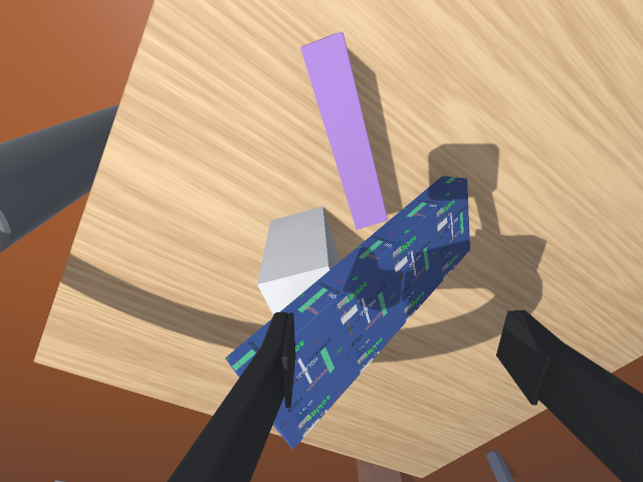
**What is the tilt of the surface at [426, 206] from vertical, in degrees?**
Around 1 deg.

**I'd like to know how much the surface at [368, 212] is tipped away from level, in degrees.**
Around 0 deg.

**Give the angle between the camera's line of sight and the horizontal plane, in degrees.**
Around 58 deg.

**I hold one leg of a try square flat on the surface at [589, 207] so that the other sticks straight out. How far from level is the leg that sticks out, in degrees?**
Around 90 deg.

